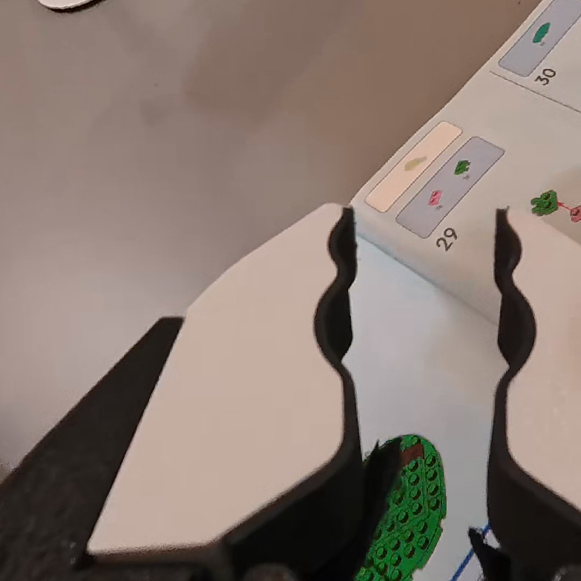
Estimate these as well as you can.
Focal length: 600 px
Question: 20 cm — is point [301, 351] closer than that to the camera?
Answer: Yes.

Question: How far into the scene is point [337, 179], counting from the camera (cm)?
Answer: 26.6 cm.

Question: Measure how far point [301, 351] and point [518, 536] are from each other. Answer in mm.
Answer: 38 mm.

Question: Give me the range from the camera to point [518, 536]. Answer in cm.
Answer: 7.1 cm.

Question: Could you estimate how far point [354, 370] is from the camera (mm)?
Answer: 224 mm.

